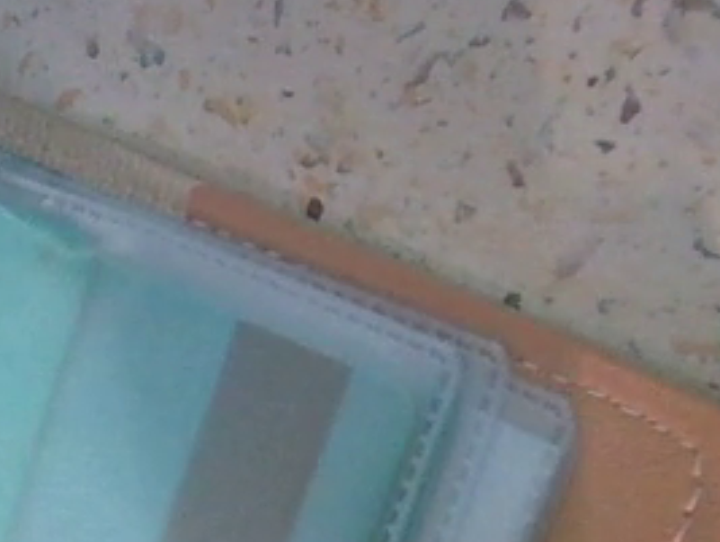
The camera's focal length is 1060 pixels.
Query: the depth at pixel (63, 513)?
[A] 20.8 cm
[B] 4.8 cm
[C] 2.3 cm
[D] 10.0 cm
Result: D
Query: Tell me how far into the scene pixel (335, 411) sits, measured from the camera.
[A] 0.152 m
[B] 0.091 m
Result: B
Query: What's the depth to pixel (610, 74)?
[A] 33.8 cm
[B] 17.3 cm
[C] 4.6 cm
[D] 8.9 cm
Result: D
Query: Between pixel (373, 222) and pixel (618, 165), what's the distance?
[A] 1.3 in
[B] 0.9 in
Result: B
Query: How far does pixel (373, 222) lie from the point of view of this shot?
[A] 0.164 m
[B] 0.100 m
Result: B
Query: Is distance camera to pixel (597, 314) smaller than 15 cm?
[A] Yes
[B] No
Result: A
